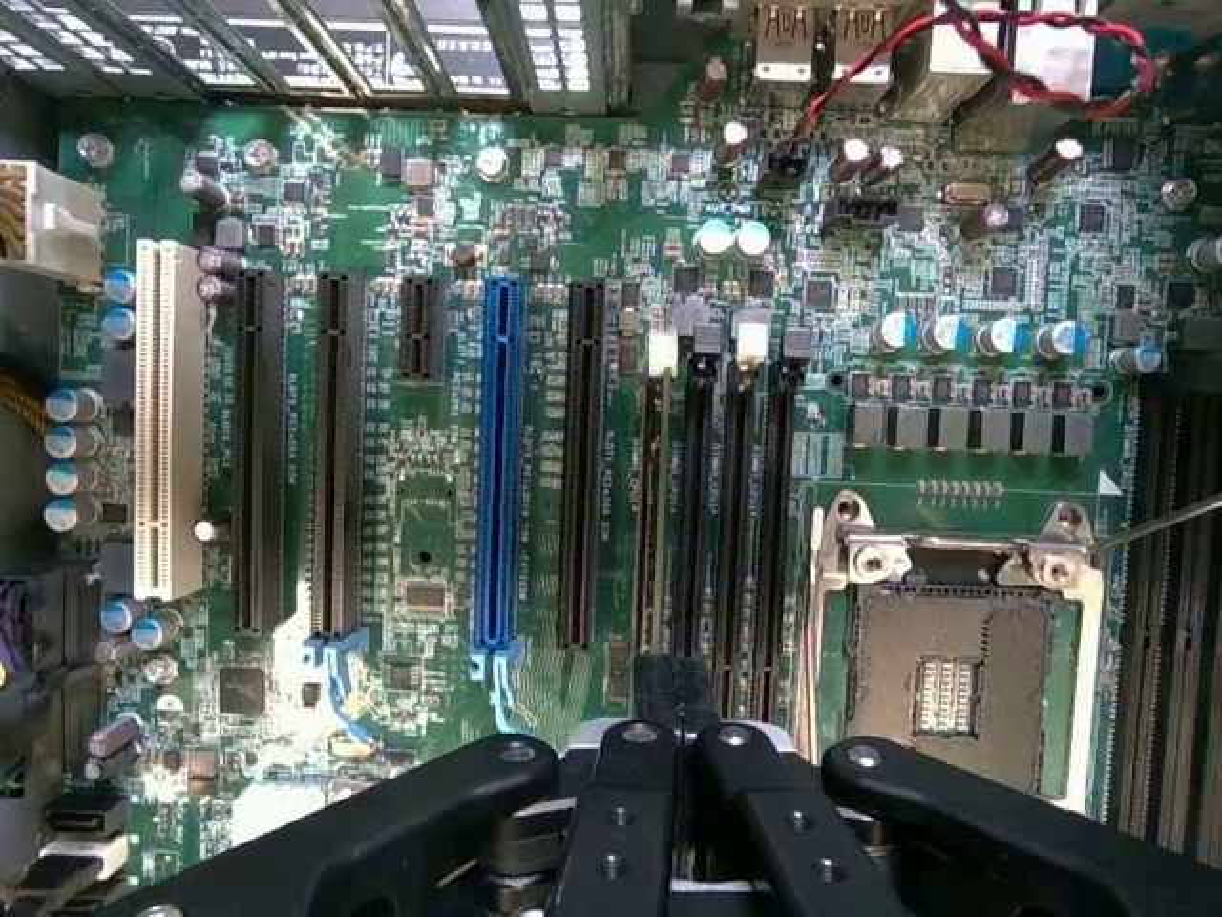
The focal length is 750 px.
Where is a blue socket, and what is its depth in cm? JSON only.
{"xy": [501, 459], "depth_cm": 18.5}
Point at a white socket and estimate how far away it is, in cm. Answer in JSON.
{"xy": [168, 421], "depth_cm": 17.5}
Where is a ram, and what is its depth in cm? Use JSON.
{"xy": [655, 535], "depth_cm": 18.7}
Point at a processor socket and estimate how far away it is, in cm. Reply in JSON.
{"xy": [955, 650], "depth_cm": 19.0}
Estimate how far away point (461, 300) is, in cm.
18.8
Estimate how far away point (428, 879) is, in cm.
8.9
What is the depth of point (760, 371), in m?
0.185
